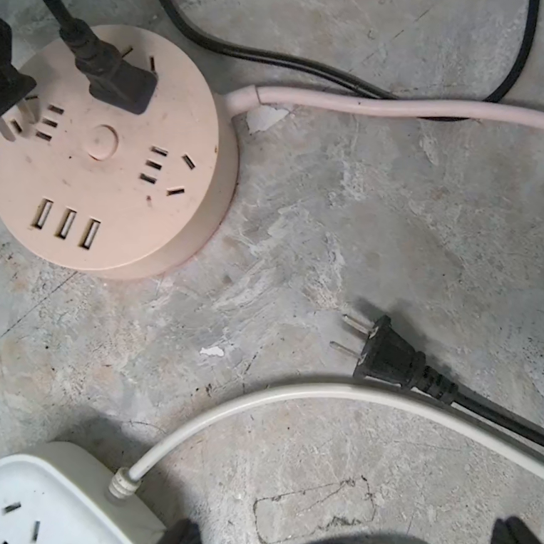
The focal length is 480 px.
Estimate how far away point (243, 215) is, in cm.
24.0
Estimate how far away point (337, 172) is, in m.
0.24
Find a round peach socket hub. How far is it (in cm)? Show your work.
Location: (113, 187)
Endpoints: (59, 264), (172, 44)
Size in pixels = sqrt((172 - 59)^2 + (264 - 44)^2) = 247 px
Real size: about 10.6 cm
Distance from the camera = focal length * real size / size in pixels = 480 * 10.6 / 247 = 20.6 cm
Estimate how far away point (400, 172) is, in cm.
23.9
